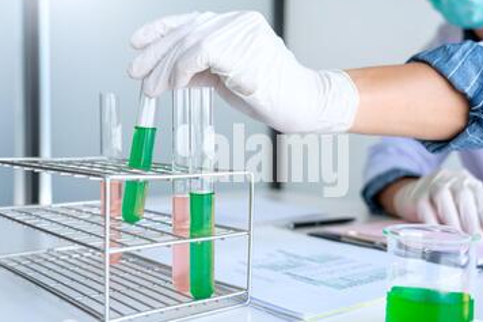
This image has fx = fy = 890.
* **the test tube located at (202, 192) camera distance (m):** 0.66
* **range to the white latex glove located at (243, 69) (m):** 0.68
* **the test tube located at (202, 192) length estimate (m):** 0.15
